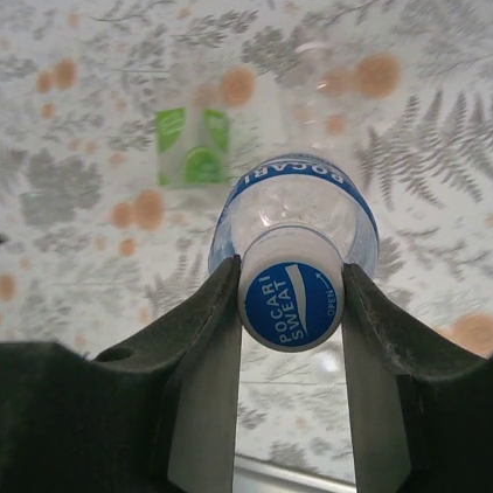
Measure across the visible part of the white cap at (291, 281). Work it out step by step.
Physical size ≈ 3.7 cm
Edges: (291, 226), (291, 351)
Size in pixels = 351 − 226 = 125 px
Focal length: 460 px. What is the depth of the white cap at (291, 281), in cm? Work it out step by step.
Depth = focal length × physical size ÷ size in pixels = 460 × 3.7 ÷ 125 = 13.6 cm
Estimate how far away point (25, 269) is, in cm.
61.7
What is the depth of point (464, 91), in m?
0.377
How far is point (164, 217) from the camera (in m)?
0.513
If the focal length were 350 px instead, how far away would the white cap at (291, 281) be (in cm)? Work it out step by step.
Depth = focal length × physical size ÷ size in pixels = 350 × 3.7 ÷ 125 = 10.4 cm
